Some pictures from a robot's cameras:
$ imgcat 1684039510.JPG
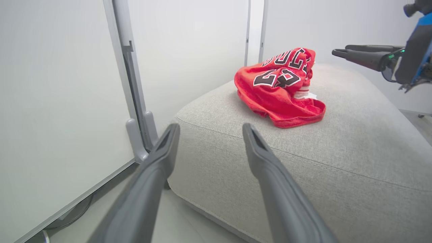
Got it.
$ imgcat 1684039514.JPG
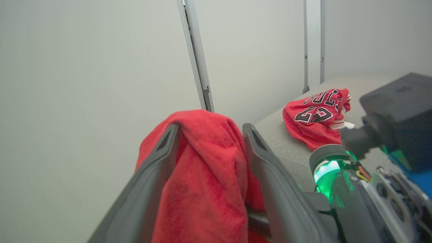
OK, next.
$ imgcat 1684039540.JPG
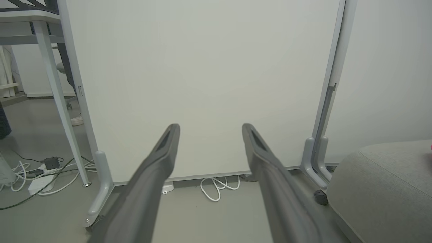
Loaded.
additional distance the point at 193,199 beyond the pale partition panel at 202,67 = 13.3 cm.
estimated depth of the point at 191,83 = 62.8 cm.
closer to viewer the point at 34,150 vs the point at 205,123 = The point at 205,123.
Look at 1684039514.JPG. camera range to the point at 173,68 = 66.7 cm.
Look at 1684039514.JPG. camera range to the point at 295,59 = 129.1 cm.
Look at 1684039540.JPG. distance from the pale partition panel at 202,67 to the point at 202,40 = 9.4 cm.
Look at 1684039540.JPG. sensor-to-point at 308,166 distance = 83.0 cm.
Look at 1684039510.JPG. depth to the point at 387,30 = 84.7 cm.
